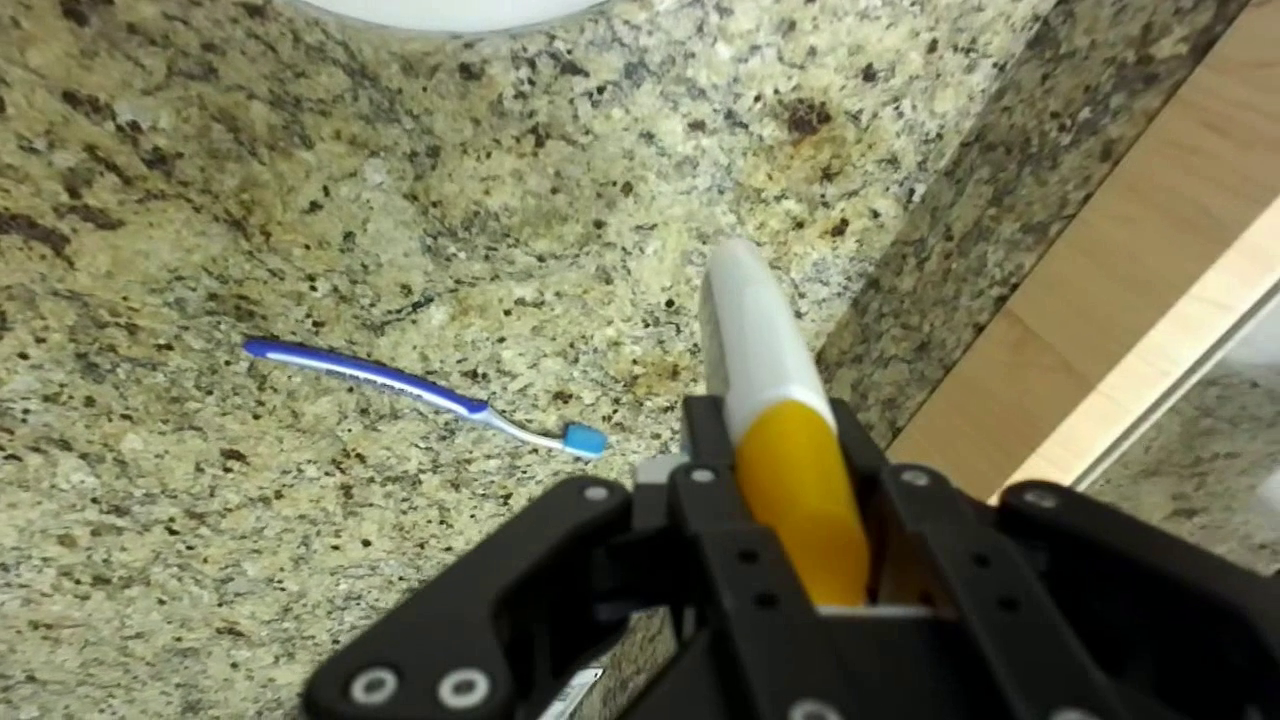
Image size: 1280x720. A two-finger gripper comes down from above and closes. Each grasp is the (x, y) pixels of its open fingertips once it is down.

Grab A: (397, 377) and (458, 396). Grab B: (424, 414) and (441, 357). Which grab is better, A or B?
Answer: B

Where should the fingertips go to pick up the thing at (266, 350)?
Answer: [[416, 409], [441, 364]]

